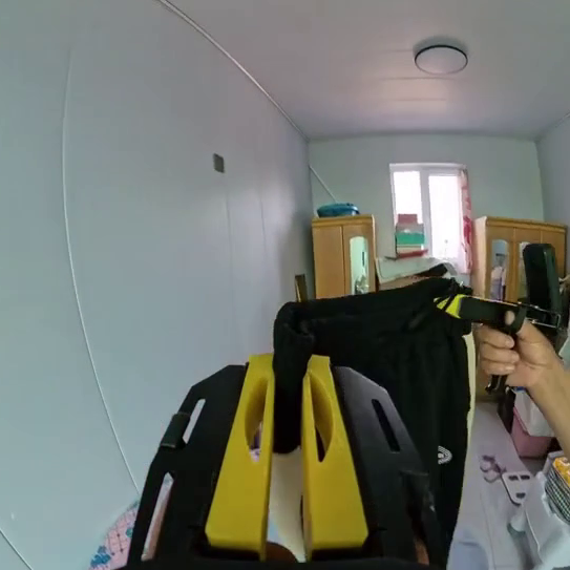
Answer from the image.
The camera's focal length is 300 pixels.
[request] Which one is closer to the lens, the point at (86, 490) or the point at (353, 165), in this image?
[reply] The point at (86, 490)
[request] What's the depth to the point at (95, 511)?
[reply] About 0.88 metres
[request] how far away is the point at (139, 388) from the camera in this shot
[reply] About 1.31 metres
[request] What depth does the camera see the point at (322, 144) at?
[reply] About 4.80 metres
[request] Is the point at (342, 214) more distant from the camera than 6.1 metres?
[reply] No
